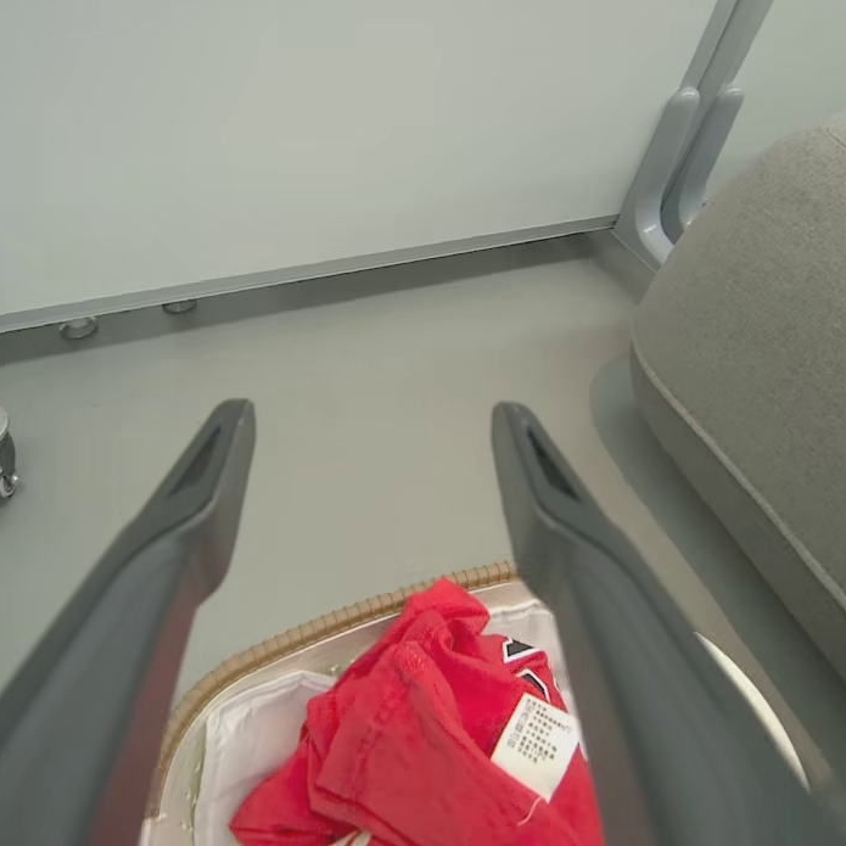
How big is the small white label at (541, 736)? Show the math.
Physical size ≈ 3.0 cm
Endpoints: (520, 780), (556, 708)
Apparent size = √((556 - 520)² + (780 - 708)²) = 80 px
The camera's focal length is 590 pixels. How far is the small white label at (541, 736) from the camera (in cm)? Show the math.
Depth = focal length × physical size / apparent size = 590 × 3.0 / 80 = 22.1 cm
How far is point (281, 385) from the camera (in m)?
0.617
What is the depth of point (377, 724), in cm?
25.6
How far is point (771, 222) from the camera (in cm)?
39.4
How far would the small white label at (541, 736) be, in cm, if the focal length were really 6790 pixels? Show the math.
Depth = focal length × physical size / apparent size = 6790 × 3.0 / 80 = 254.6 cm
